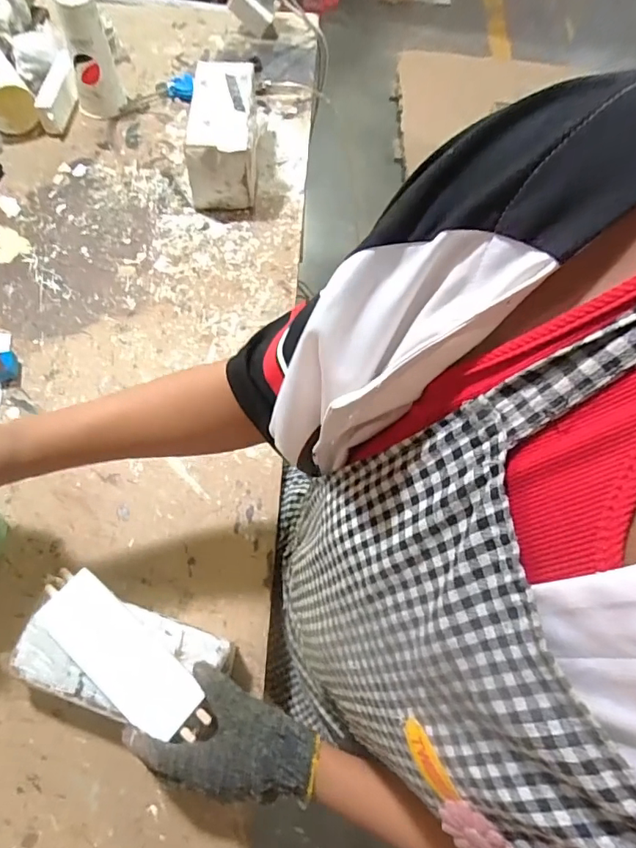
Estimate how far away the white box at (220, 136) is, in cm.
80.7
